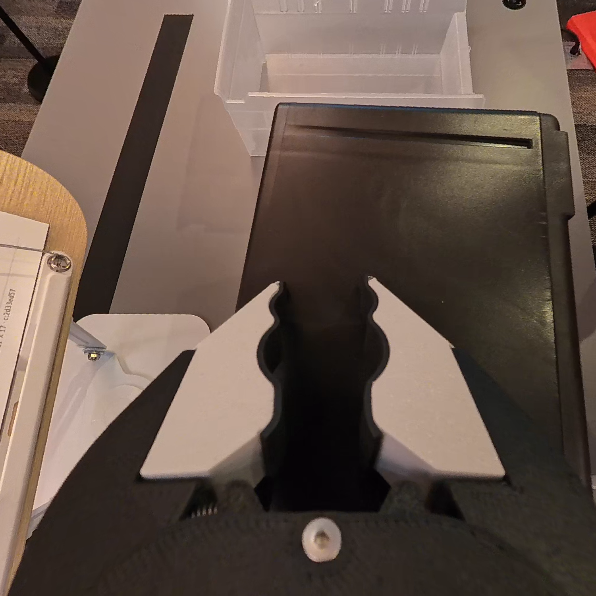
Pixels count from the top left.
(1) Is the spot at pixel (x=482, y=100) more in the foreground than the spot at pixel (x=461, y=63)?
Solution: Yes
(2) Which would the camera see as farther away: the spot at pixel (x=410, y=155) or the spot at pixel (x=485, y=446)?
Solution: spot at pixel (x=410, y=155)
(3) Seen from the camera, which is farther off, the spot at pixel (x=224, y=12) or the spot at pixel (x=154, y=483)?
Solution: spot at pixel (x=224, y=12)
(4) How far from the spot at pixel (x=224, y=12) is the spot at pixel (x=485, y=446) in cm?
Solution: 70.2
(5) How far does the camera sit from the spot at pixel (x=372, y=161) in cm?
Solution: 17.3
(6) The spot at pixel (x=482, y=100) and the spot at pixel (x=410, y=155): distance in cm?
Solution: 23.9
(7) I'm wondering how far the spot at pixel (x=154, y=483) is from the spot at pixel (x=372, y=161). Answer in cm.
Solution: 16.9
